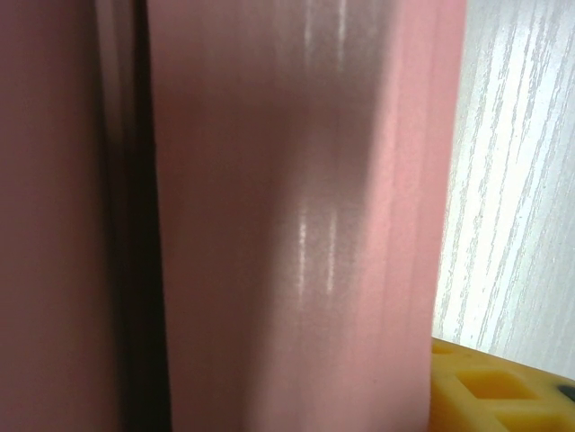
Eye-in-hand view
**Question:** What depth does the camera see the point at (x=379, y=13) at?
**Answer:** Around 3.9 cm.

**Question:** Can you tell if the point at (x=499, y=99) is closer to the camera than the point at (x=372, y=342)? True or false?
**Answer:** False.

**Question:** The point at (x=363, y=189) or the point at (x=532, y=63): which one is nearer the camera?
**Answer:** The point at (x=363, y=189).

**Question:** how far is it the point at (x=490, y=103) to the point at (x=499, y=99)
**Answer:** Around 0.3 cm.

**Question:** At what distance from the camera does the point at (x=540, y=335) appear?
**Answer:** Around 14.6 cm.

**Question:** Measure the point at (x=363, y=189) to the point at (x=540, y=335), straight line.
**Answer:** Around 15.1 cm.

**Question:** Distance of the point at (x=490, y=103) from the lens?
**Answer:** Around 13.2 cm.

